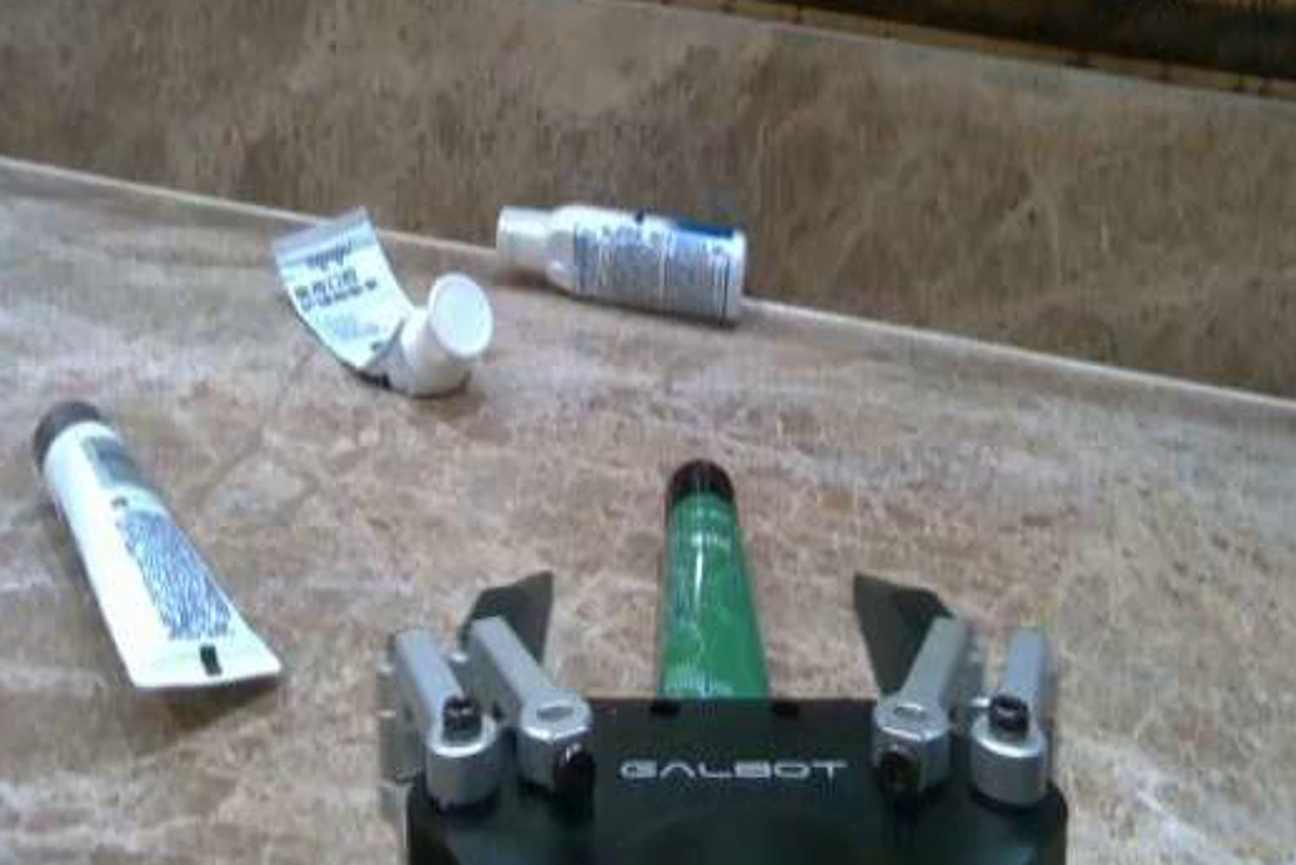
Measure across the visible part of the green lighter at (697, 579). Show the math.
Physical size ~ 2.5 cm
Opposite edges: (663, 579), (750, 579)
Size in pixels = 750 - 663 = 87 px
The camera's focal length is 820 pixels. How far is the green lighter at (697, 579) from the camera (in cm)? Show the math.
Distance from the camera = focal length * physical size / size in pixels = 820 * 2.5 / 87 = 23.6 cm
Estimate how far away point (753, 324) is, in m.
0.460
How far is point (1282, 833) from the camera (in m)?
0.206
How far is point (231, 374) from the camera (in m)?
0.340
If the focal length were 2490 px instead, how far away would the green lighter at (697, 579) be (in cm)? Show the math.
Distance from the camera = focal length * physical size / size in pixels = 2490 * 2.5 / 87 = 71.6 cm
